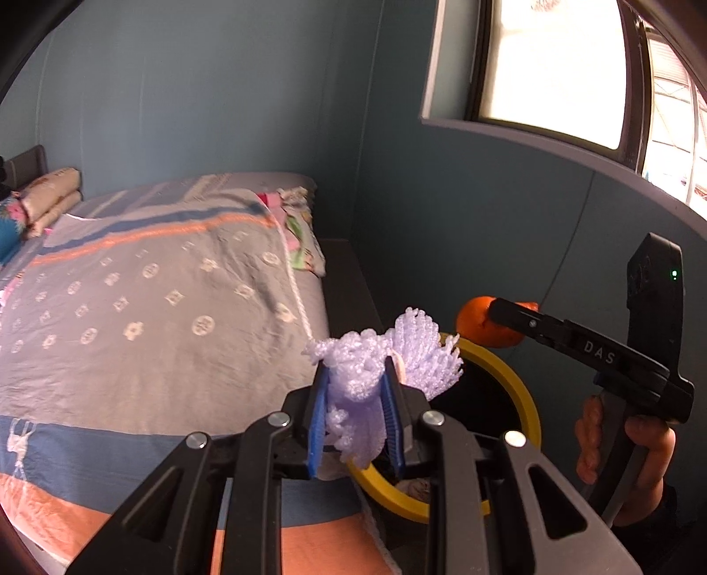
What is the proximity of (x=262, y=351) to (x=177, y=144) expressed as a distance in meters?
1.64

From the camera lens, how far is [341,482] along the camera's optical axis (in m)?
0.27

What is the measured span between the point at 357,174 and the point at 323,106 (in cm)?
50.4

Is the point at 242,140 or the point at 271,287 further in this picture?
the point at 242,140

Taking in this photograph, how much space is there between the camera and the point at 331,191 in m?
1.67

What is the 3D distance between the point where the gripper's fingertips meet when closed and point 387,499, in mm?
166

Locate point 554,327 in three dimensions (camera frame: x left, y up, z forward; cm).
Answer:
(-12.6, -1.7, 13.5)

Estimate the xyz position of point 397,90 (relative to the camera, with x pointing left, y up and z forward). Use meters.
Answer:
(-0.194, 0.930, 0.922)

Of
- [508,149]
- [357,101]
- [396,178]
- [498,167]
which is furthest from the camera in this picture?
[357,101]

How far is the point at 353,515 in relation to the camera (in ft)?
0.80

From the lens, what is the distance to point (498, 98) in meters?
0.61

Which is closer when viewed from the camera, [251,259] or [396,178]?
[251,259]

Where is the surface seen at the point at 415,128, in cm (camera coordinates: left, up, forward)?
(-22.1, 62.4, 82.1)

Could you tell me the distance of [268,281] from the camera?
20.93 inches

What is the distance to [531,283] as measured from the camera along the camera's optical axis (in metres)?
0.42

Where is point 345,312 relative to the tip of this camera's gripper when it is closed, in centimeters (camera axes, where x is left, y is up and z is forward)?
(3.8, -1.7, 115.0)

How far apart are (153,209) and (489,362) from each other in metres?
1.09

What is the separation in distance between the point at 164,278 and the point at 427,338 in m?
0.60

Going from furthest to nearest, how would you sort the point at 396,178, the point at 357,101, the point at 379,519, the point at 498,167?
1. the point at 357,101
2. the point at 396,178
3. the point at 498,167
4. the point at 379,519

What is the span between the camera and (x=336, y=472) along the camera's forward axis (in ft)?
0.91

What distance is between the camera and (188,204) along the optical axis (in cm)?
78.6

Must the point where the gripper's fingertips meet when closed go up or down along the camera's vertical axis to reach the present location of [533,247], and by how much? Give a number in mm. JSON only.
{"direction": "up", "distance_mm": 131}

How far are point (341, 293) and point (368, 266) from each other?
0.711 feet

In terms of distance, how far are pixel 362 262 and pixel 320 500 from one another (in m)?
1.40

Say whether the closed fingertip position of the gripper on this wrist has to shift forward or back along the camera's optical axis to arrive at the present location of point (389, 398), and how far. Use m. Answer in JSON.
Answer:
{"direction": "back", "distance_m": 0.041}

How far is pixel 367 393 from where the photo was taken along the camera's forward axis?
4.13 inches

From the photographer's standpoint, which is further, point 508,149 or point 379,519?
point 508,149
